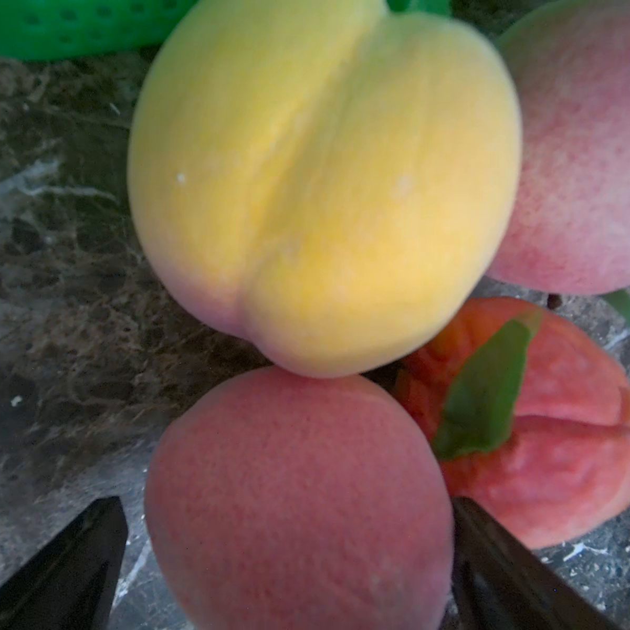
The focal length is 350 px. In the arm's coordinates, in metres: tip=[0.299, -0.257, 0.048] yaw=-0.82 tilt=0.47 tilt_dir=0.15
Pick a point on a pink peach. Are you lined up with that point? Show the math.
Pink peach: pixel (297, 491)
Going straight down, the gripper lands at: (282, 513)
Error right in the image ≈ -0.004 m
Error up in the image ≈ 0.020 m
Image right, in the arm's axes = (cos(yaw), sin(yaw)) = (cos(-0.82), sin(-0.82)) = (0.682, -0.731)
Image up, in the arm's axes = (-sin(yaw), cos(yaw)) = (0.731, 0.682)
Move = error right × image right + error up × image up = -0.004 × (0.682, -0.731) + 0.020 × (0.731, 0.682) = (0.012, 0.017) m
Target = tip + move = (0.299, -0.257) + (0.012, 0.017) = (0.311, -0.240) m
Length of the move = √(0.012² + 0.017²) = 0.021 m
Lined up (within 0.02 m)? 0.021 ≥ 0.02, so no
